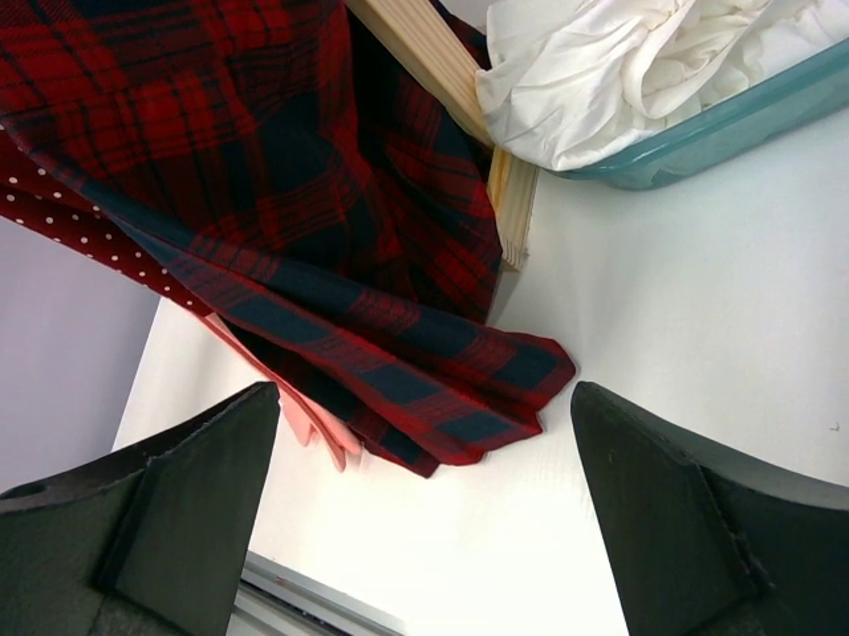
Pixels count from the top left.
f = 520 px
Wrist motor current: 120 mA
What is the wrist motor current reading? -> 120 mA
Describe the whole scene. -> A red and dark blue plaid cloth hangs down over a white surface, with a dark red polka-dot fabric and something pink beside it. Pieces of light wood and a teal container holding white fabric are at the top. Two dark gripper fingers reach in from the bottom corners.
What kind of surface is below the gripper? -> It is a plain, smooth white surface, like a tabletop.
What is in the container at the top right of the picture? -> Crumpled white fabric
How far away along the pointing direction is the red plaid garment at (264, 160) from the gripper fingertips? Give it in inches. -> 6.0 in
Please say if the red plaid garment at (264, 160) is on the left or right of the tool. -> left
